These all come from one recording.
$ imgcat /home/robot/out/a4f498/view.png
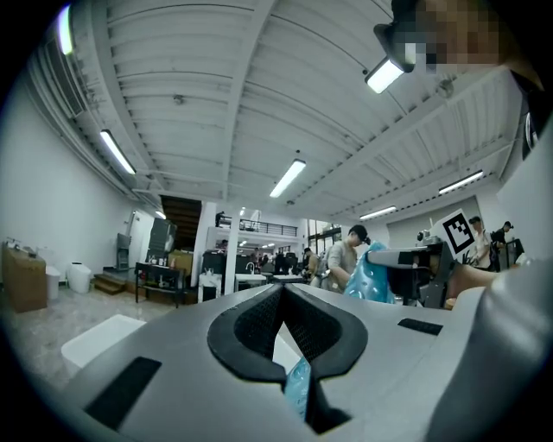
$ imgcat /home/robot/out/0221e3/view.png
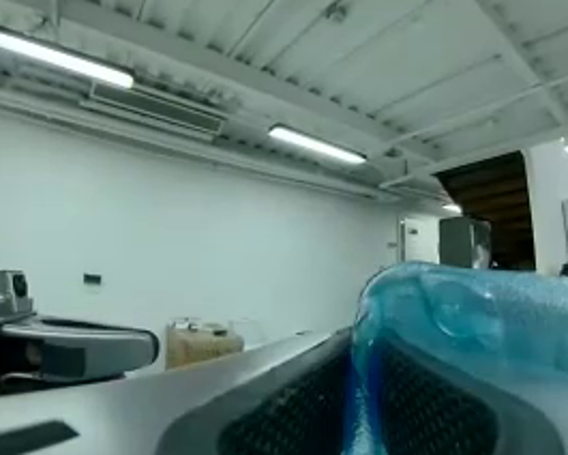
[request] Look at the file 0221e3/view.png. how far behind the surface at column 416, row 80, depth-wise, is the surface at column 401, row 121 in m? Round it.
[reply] Estimated 0.7 m.
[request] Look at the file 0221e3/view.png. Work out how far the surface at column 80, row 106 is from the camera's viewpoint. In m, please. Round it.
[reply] 2.9 m, roughly.
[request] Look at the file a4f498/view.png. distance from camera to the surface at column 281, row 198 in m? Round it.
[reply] Its depth is about 3.7 m.
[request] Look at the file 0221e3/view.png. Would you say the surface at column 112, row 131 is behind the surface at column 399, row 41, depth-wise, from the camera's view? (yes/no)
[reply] yes
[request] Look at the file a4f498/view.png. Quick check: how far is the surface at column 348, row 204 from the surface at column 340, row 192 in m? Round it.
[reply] About 0.9 m.
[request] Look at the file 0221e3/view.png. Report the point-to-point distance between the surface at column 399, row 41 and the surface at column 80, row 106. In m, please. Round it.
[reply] Roughly 3.0 m in a straight line.
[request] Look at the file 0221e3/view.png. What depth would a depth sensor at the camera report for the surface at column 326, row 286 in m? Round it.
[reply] Roughly 4.7 m from the viewpoint.
